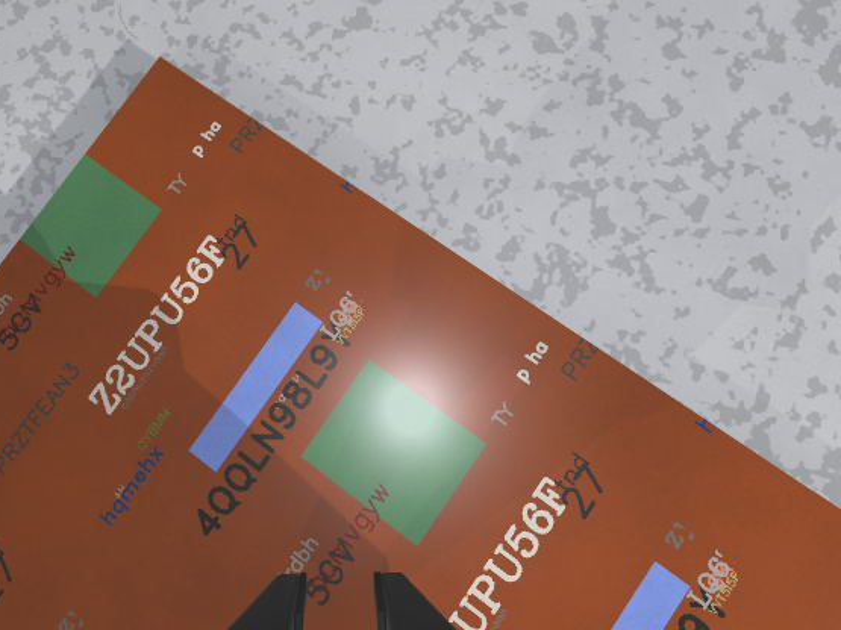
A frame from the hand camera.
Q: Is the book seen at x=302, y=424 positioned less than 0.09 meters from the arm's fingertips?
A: yes
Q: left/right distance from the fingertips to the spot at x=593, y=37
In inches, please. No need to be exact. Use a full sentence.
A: The left/right displacement of the spot at x=593, y=37 relative to the tool tip is 3 inches to the right.
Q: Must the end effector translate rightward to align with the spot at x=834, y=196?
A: yes
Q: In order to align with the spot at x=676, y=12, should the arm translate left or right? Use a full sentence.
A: Compared with the jaws, the spot at x=676, y=12 is off to the right.
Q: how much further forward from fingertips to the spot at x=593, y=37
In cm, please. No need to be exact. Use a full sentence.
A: Along where the gripper points, the separation between its tips and the spot at x=593, y=37 is 3 centimeters.
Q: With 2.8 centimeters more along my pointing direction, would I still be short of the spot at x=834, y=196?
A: no
